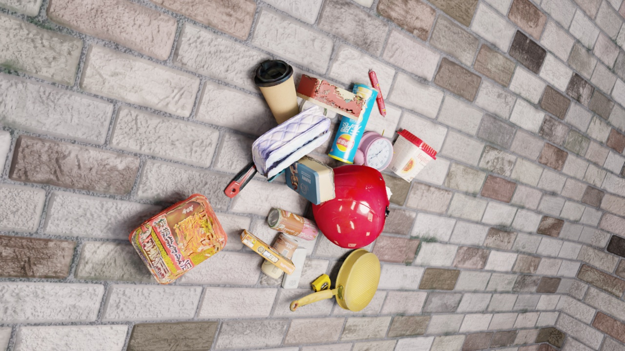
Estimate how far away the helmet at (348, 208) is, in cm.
117.7
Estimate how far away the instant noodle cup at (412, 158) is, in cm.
135.3
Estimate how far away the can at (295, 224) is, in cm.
121.1
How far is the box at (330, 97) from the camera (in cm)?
111.4
